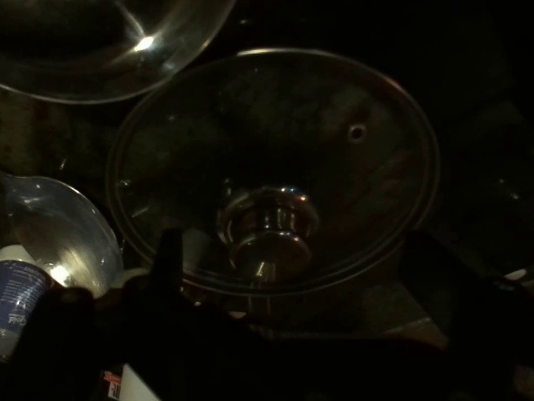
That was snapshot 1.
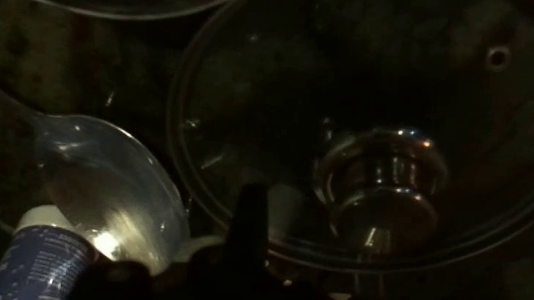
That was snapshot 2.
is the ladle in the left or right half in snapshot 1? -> left
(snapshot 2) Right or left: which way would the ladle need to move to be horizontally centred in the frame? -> right
